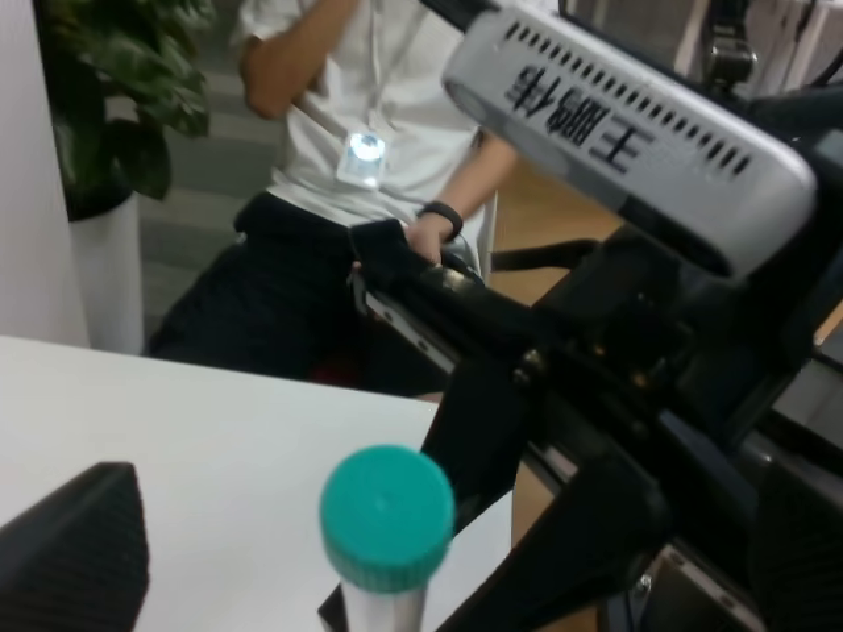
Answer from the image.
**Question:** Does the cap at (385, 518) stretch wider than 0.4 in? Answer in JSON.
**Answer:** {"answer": true}

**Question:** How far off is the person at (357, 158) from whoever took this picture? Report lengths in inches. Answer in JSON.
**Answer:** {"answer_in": 39.3}

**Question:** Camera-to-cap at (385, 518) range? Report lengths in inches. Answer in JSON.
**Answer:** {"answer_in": 4.8}

